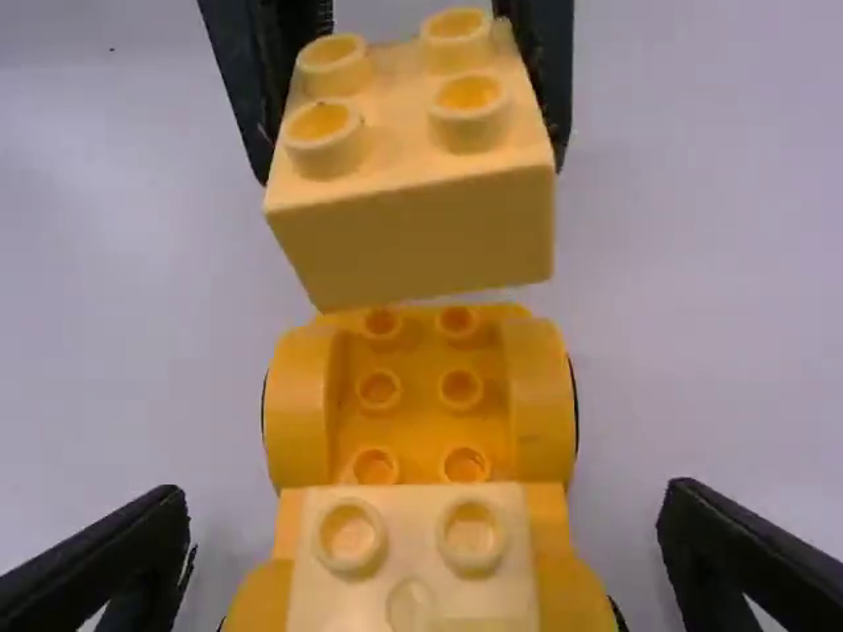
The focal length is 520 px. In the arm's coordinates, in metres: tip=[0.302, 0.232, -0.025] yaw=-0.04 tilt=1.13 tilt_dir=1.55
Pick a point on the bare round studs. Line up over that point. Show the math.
Bare round studs: pixel (460, 390)
Going straight down, the gripper lands at: (426, 511)
Error right in the picture ≈ 0.007 m
Error up in the picture ≈ 0.020 m
Picture right, in the arm's axes = (cos(yaw), sin(yaw)) = (cos(-0.04), sin(-0.04)) = (0.999, -0.040)
Picture up, in the arm's axes = (-sin(yaw), cos(yaw)) = (0.040, 0.999)
Move = error right × picture right + error up × picture up = 0.007 × (0.999, -0.040) + 0.020 × (0.040, 0.999) = (0.008, 0.020) m
Target = tip + move = (0.302, 0.232) + (0.008, 0.020) = (0.310, 0.252) m
Distance to move = √(0.008² + 0.020²) = 0.022 m
Lined up before the move (within 0.02 m)? 0.022 ≥ 0.02, so no
